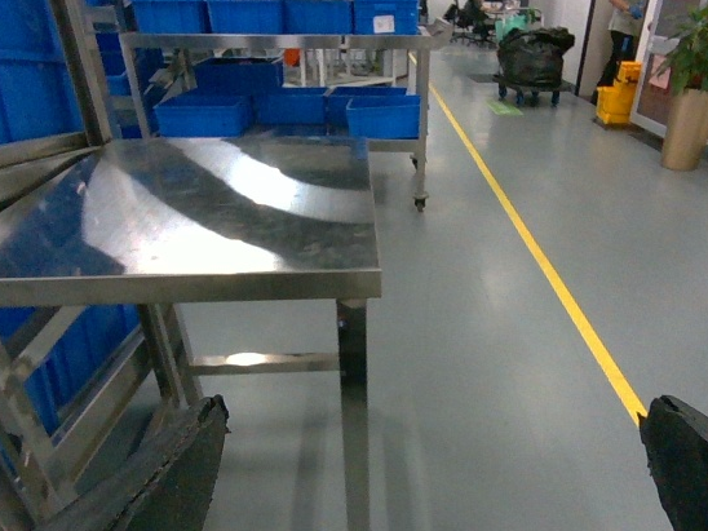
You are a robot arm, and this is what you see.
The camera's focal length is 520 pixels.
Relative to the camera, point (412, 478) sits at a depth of 128 cm.
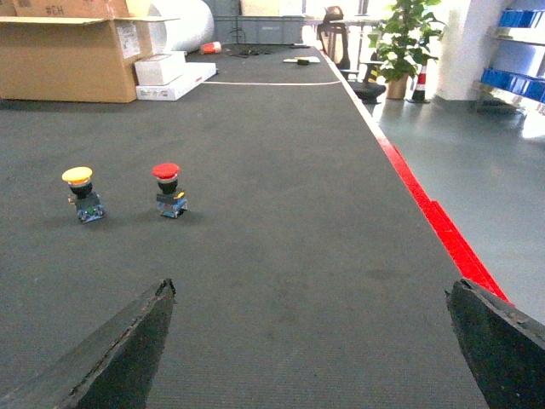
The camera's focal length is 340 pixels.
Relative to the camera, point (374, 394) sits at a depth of 30 cm.
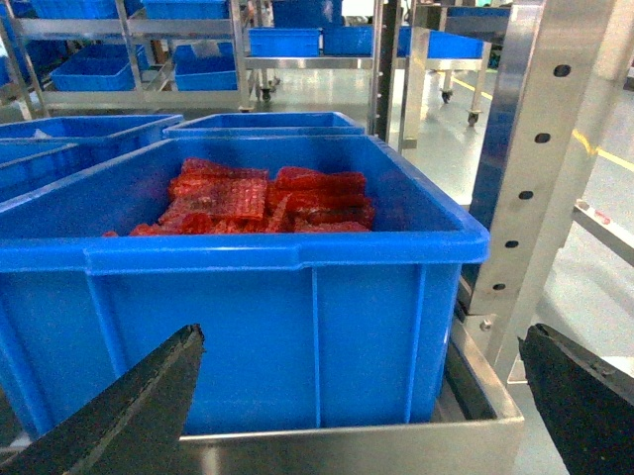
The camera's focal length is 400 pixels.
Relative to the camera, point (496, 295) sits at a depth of 40 cm.
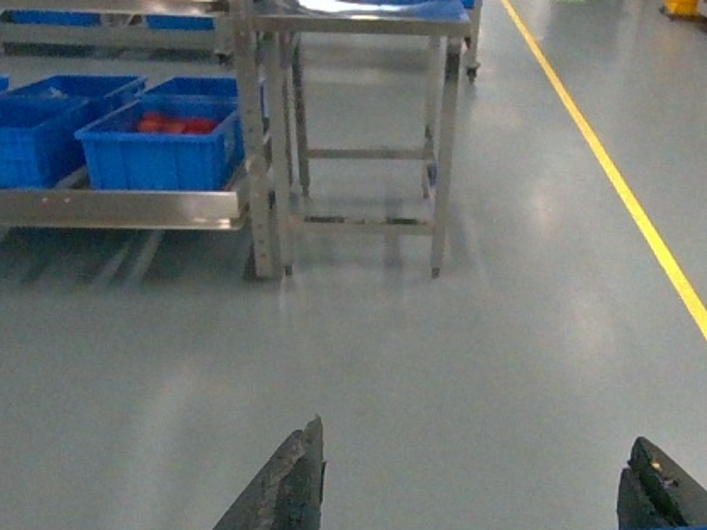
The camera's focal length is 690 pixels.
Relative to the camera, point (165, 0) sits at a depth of 161 cm.
